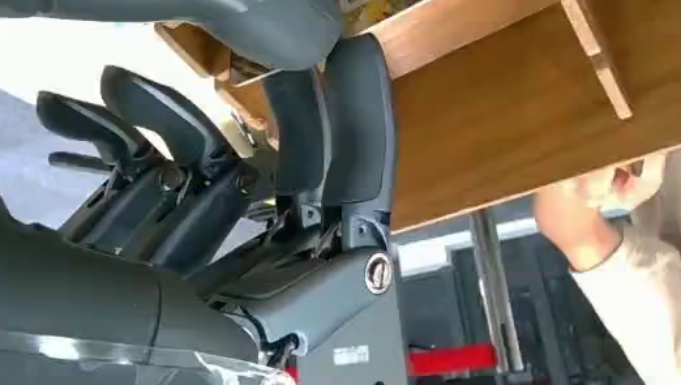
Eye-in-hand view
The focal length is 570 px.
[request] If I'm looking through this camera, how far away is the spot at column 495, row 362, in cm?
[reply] 127
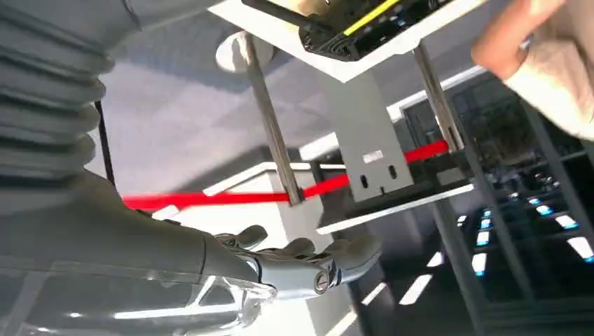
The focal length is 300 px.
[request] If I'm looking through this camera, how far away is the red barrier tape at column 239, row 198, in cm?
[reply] 118
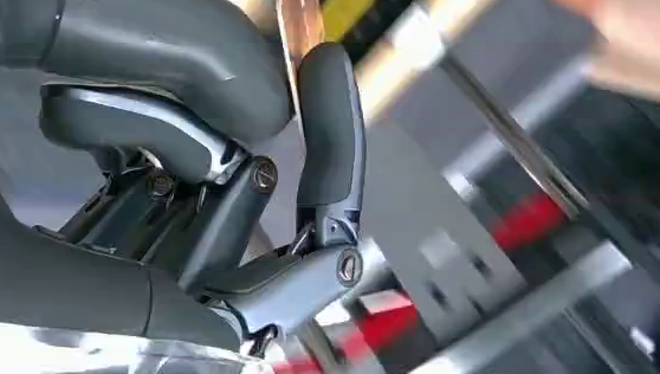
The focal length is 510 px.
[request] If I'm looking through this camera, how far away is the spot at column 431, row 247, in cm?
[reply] 105
